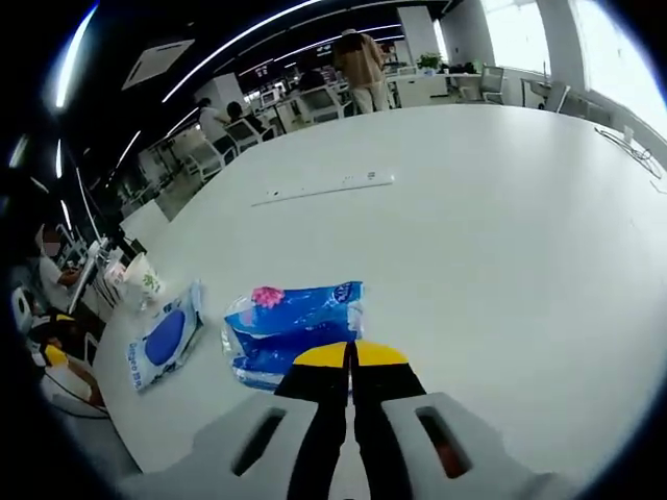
Operator: Which of these two is further from the camera: the surface at (472,127), the surface at (402,306)?
Robot: the surface at (472,127)
Operator: Which one's nearer, the surface at (411,99) or the surface at (367,236)?
Robot: the surface at (367,236)
Operator: Depth of the surface at (478,107) from the viewer?
Robot: 60.4cm
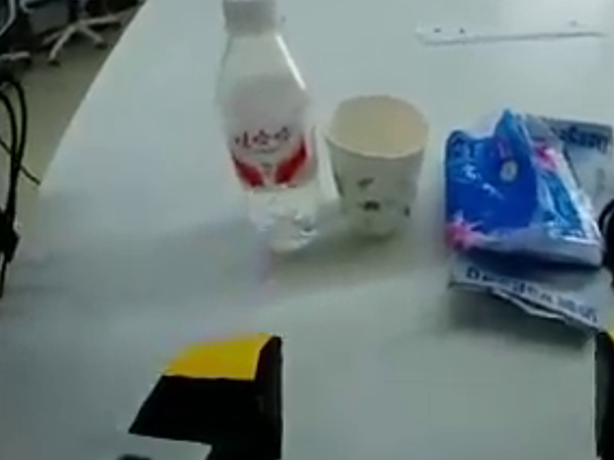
Operator: Which of these two is further from the camera: the surface at (145,305), the surface at (260,152)?
Robot: the surface at (145,305)
Operator: Which one's nearer, the surface at (143,260) or the surface at (608,260)?
Robot: the surface at (608,260)
Operator: Depth of the surface at (372,312) from the viewer?
Robot: 27.7cm
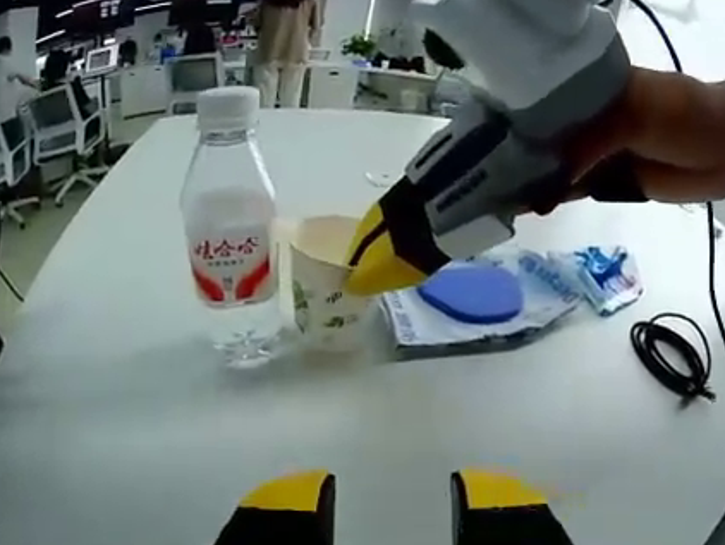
Operator: Which of these two is further from the camera: the surface at (548,387), the surface at (528,344)?
Robot: the surface at (528,344)
Operator: Which one's nearer, the surface at (511,358) or the surface at (389,234)?
Robot: the surface at (389,234)
Operator: Depth of the surface at (205,159) from the viewer?
Robot: 15.8cm
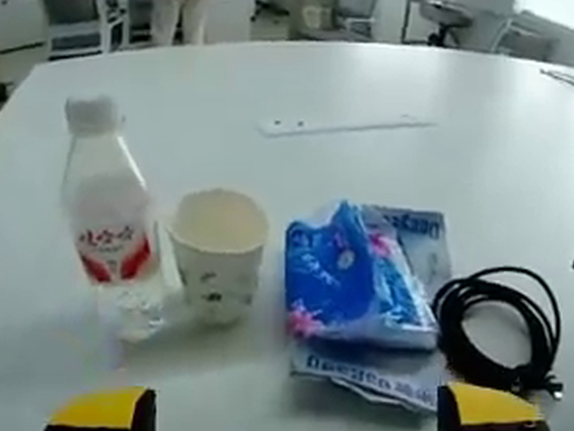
Operator: Which of these two is further from the camera: the surface at (188,168), the surface at (520,36)?
Robot: the surface at (520,36)
Operator: Which one's nearer, the surface at (170,367) or the surface at (43,233)?
Robot: the surface at (170,367)
Operator: Depth of the surface at (350,392) from the viewer?
Robot: 25.0cm
